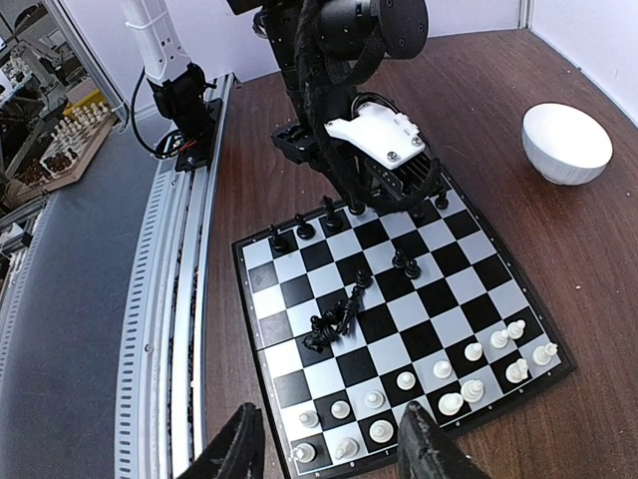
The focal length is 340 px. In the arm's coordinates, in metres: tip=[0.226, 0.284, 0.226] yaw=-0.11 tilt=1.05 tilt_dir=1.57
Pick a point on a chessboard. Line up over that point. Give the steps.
Chessboard: pixel (417, 324)
Spot straight below the gripper: (372, 436)
Gap right in the image ≈ 0.046 m
Gap up in the image ≈ 0.099 m
Image right, in the arm's axes = (cos(yaw), sin(yaw)) = (cos(-0.11), sin(-0.11)) = (0.994, -0.110)
Image up, in the arm's axes = (-sin(yaw), cos(yaw)) = (0.110, 0.994)
Move = gap right × image right + gap up × image up = 0.046 × (0.994, -0.110) + 0.099 × (0.110, 0.994) = (0.057, 0.093) m
Goal = tip + move = (0.226, 0.284) + (0.057, 0.093) = (0.283, 0.377) m
Distance to move = √(0.057² + 0.093²) = 0.109 m
Lined up already (within 0.02 m)? 0.109 ≥ 0.02, so no
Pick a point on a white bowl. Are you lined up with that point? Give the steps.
White bowl: pixel (568, 147)
Spot straight below the gripper: (372, 436)
Gap right in the image ≈ 0.294 m
Gap up in the image ≈ 0.293 m
Image right, in the arm's axes = (cos(yaw), sin(yaw)) = (cos(-0.11), sin(-0.11)) = (0.994, -0.110)
Image up, in the arm's axes = (-sin(yaw), cos(yaw)) = (0.110, 0.994)
Move = gap right × image right + gap up × image up = 0.294 × (0.994, -0.110) + 0.293 × (0.110, 0.994) = (0.324, 0.259) m
Goal = tip + move = (0.226, 0.284) + (0.324, 0.259) = (0.550, 0.543) m
Distance to move = √(0.324² + 0.259²) = 0.415 m
Lined up (within 0.02 m)? 0.415 ≥ 0.02, so no
